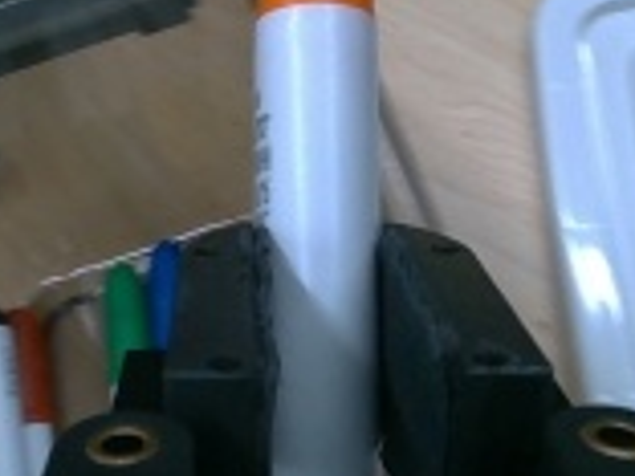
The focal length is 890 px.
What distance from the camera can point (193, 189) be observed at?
335 millimetres

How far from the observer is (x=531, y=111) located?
345 mm

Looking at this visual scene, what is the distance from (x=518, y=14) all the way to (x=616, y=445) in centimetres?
31.6

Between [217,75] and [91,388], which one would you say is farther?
[91,388]

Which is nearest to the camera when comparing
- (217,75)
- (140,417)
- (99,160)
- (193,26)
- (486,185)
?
(140,417)

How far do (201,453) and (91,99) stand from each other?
0.220 metres

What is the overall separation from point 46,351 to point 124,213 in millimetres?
61

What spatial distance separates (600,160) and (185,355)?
0.894 ft

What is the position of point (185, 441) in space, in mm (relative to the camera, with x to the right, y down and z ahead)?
(-11, 16, 70)

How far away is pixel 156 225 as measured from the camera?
13.56 inches

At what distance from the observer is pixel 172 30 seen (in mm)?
257

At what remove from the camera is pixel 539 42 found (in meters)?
0.344

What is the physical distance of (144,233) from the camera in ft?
1.128

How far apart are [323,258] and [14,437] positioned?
0.218 m

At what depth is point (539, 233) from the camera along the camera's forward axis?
0.322m

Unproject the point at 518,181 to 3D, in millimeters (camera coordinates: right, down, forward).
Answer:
(73, -21, 332)

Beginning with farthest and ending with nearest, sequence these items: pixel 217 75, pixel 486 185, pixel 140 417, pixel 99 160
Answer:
pixel 486 185
pixel 99 160
pixel 217 75
pixel 140 417

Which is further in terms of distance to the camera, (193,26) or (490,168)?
(490,168)

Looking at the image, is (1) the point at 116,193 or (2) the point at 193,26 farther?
(1) the point at 116,193

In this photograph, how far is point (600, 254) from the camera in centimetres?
30.6

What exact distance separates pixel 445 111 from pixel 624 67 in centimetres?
6.7

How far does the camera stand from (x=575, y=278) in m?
0.302

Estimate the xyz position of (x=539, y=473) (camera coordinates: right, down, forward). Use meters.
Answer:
(0.018, 0.019, 0.074)
